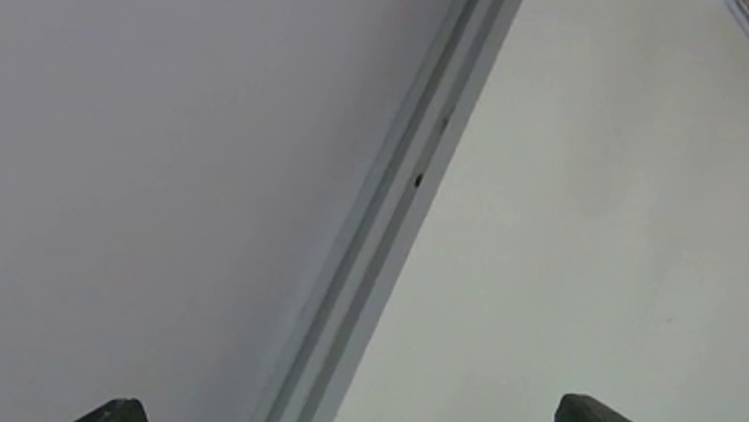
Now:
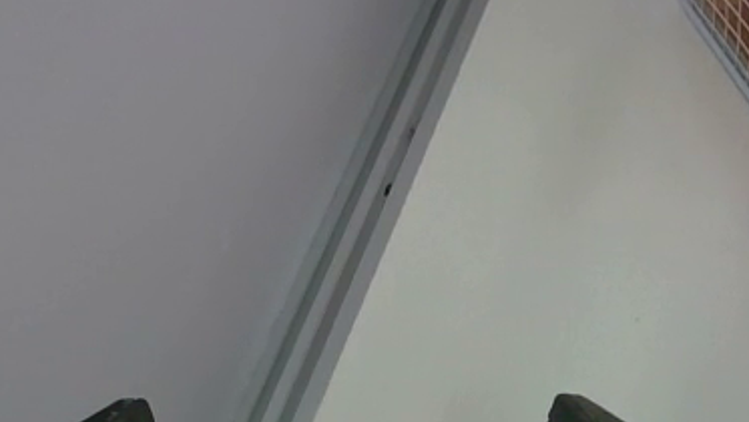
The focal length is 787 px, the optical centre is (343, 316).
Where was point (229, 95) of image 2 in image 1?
[262, 82]
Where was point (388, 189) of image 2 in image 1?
[419, 180]
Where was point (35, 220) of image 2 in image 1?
[65, 203]
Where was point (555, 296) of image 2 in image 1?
[586, 294]
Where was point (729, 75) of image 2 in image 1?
out of view
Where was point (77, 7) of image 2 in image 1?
out of view
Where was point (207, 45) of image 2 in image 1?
[241, 31]
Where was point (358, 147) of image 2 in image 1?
[389, 137]
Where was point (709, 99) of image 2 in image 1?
out of view
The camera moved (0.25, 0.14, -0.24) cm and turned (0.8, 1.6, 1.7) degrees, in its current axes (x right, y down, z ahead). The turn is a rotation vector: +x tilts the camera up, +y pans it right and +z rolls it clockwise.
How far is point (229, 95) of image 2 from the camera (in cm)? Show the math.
Match in image 1: (262, 82)
Lens distortion: small
With the camera's turn undone = (262, 82) rotated by (-0.8, -1.6, -1.7) degrees = (233, 96)
Parallax in x = 233 − 229 = 4 px, too small to triangulate
Estimated depth ≈ 40.5 cm
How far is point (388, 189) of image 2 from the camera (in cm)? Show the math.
Match in image 1: (419, 180)
Lens distortion: small
With the camera's turn undone = (419, 180) rotated by (-0.8, -1.6, -1.7) degrees = (393, 190)
Parallax in x = 393 − 388 = 5 px, too small to triangulate
Estimated depth ≈ 47.6 cm
